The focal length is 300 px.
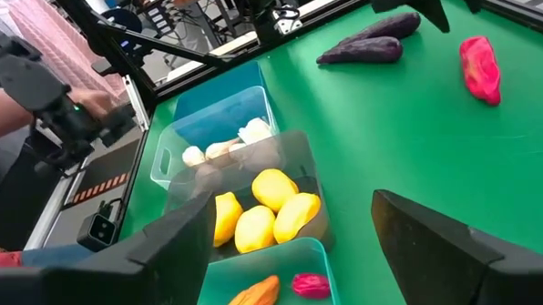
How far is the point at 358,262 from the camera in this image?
0.328 m

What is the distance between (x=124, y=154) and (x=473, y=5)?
2676 mm

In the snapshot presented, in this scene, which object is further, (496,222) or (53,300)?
(496,222)

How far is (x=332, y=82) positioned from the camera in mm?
588

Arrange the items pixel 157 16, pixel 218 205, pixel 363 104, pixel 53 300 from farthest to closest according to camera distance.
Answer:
1. pixel 157 16
2. pixel 363 104
3. pixel 218 205
4. pixel 53 300

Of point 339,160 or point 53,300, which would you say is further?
point 339,160

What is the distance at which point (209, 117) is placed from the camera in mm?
540

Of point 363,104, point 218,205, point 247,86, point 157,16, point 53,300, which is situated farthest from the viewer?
point 157,16

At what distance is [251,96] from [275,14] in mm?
349

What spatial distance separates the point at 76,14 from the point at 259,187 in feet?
1.981

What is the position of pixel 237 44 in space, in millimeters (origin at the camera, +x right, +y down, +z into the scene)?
(-100, -316, 866)

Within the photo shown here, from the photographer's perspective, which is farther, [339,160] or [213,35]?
[213,35]

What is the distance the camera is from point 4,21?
99.43 inches

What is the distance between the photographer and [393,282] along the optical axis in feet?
0.990

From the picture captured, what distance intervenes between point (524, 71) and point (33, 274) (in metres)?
0.556

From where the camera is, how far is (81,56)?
3.122 metres

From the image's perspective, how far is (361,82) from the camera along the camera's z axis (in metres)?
0.551

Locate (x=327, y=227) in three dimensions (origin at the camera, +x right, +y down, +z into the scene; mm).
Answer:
(60, 81, 322)

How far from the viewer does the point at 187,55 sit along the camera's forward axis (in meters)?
0.783

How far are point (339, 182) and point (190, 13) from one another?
217.1 cm

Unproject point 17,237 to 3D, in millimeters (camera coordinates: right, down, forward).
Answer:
(-1882, 629, 2139)

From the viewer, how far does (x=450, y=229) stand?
73 mm

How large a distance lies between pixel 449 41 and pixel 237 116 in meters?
0.400
